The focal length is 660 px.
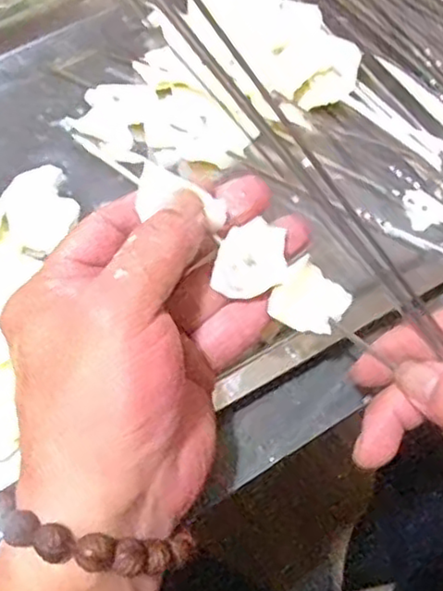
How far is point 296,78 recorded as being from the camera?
0.378 metres

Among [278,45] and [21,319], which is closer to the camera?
[21,319]

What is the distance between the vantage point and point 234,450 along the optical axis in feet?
1.008

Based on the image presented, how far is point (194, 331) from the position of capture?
0.933ft

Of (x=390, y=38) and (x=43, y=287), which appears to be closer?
(x=43, y=287)

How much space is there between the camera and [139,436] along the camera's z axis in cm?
22.1

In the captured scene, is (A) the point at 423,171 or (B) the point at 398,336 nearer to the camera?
(B) the point at 398,336

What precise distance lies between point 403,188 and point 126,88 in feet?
0.555

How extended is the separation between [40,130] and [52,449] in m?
0.231

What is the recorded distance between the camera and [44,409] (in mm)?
218

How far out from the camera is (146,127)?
37.8 centimetres

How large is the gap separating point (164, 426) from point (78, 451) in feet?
0.103

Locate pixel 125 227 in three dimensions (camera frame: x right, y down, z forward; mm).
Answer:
(-40, -28, 270)

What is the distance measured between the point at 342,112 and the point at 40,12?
206 mm

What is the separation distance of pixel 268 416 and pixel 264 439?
0.011m

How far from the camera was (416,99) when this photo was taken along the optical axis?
1.252 ft

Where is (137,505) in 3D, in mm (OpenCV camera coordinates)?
(-29, 73, 226)

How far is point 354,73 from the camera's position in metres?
0.376

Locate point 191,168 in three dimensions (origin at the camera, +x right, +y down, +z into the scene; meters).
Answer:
(-0.017, -0.072, 0.373)

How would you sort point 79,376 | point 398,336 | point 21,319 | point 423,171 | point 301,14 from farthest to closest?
1. point 301,14
2. point 423,171
3. point 398,336
4. point 21,319
5. point 79,376

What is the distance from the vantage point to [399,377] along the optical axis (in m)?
0.289

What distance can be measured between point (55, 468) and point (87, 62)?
0.275m

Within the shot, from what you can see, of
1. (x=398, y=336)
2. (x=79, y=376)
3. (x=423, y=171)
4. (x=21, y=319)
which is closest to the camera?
(x=79, y=376)
